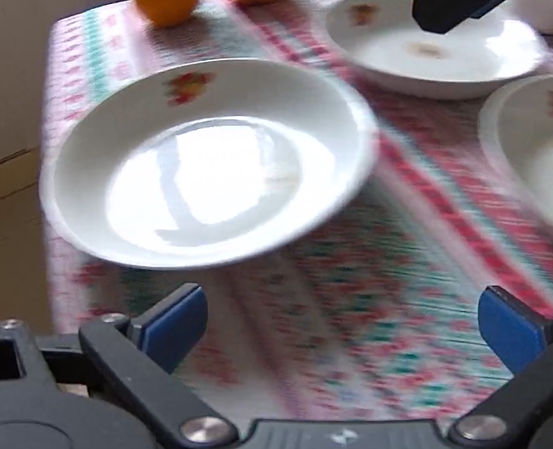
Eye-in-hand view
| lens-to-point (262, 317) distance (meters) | 0.207 |
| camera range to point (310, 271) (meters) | 0.222 |
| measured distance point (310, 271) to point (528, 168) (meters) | 0.148 |
